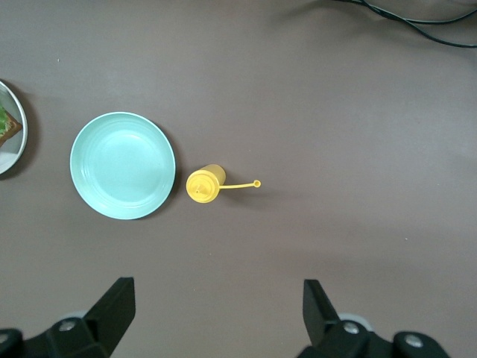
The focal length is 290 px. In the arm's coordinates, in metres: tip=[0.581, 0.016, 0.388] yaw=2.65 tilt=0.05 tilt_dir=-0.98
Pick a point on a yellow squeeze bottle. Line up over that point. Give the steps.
Yellow squeeze bottle: pixel (204, 184)
Where the gripper would land: (241, 192)
Offset right in the image ≈ -0.047 m
Offset up in the image ≈ 0.032 m
Image right, in the arm's axes = (cos(yaw), sin(yaw)) = (cos(2.65), sin(2.65)) = (-0.882, 0.472)
Image up, in the arm's axes = (-sin(yaw), cos(yaw)) = (-0.472, -0.882)
Move = offset right · image right + offset up · image up = -0.047 · (-0.882, 0.472) + 0.032 · (-0.472, -0.882) = (0.026, -0.050) m
Target = tip + move = (0.581, 0.016) + (0.026, -0.050) = (0.607, -0.034) m
Distance to move = √(0.026² + (-0.050)²) = 0.056 m
Lined up already (within 0.02 m)? 0.056 ≥ 0.02, so no
